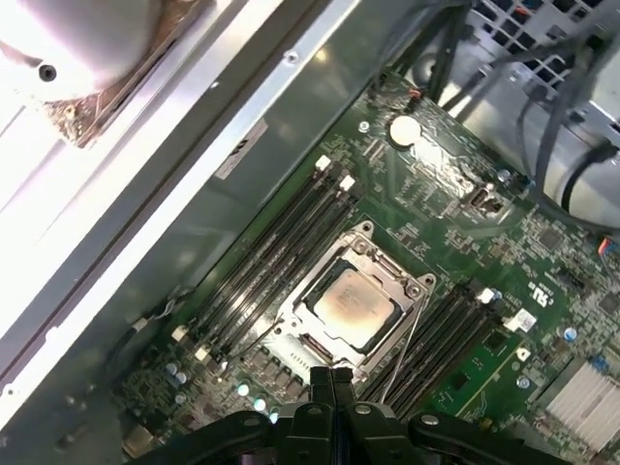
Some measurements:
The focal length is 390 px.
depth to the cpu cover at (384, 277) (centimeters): 26
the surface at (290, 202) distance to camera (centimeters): 26
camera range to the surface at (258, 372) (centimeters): 27
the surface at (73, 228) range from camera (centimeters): 30
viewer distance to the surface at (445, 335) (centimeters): 26
